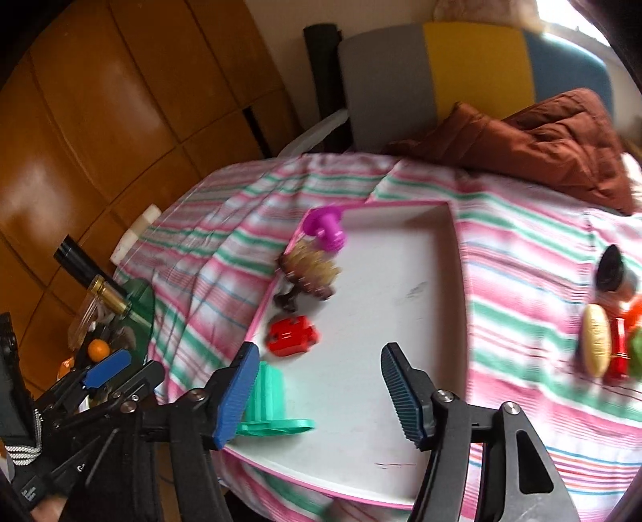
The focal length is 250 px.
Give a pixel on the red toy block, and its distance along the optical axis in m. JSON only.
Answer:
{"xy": [292, 335], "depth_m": 0.224}

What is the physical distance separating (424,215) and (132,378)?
0.330 metres

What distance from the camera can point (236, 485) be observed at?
160mm

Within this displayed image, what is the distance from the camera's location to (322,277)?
0.753 feet

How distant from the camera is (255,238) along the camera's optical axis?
39.1 centimetres

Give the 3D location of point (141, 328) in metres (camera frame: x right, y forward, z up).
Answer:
(-0.318, 0.353, -0.085)

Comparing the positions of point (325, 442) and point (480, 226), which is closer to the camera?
point (325, 442)

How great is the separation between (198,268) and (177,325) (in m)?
0.119

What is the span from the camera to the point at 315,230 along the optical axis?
0.291 meters

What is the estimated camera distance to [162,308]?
1.146 feet

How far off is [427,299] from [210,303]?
0.272 meters

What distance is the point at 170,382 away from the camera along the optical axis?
0.249 m

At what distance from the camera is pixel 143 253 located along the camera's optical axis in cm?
57.2

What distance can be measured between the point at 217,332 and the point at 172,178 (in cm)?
85.7

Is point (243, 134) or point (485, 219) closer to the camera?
point (485, 219)

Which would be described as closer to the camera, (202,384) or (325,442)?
(325,442)

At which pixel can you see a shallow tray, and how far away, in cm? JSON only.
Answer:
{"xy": [454, 258], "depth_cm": 22.5}

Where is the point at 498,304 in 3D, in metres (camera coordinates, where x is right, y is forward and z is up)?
(0.170, 0.190, -0.022)

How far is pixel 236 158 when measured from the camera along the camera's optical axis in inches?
41.28
